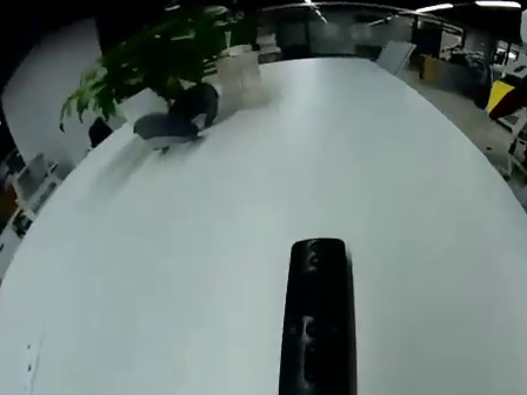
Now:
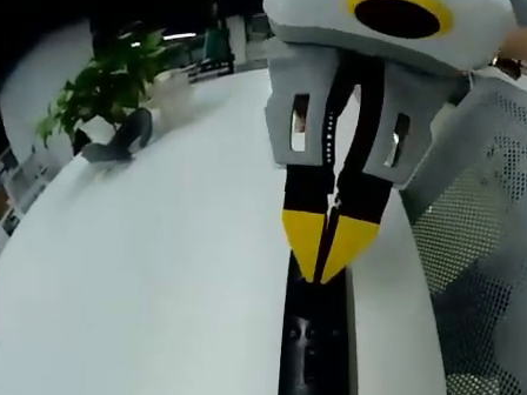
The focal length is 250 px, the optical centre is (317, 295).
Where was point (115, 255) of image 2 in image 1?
[244, 253]
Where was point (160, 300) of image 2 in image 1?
[362, 313]
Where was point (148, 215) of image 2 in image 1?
[277, 204]
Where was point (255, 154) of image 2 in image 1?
[381, 149]
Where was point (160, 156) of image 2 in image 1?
[244, 138]
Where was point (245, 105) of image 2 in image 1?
[316, 93]
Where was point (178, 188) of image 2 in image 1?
[305, 175]
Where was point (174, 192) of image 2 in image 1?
[302, 179]
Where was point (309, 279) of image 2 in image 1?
moved
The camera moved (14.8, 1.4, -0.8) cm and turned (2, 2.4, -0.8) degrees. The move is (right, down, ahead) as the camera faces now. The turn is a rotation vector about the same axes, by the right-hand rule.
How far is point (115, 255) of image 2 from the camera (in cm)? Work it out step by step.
Match in image 1: (244, 253)
Lens distortion: too large to triangulate
Depth ≈ 19.9 cm
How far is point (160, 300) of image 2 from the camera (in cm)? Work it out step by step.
Match in image 1: (362, 313)
Lens distortion: too large to triangulate
Depth ≈ 17.2 cm
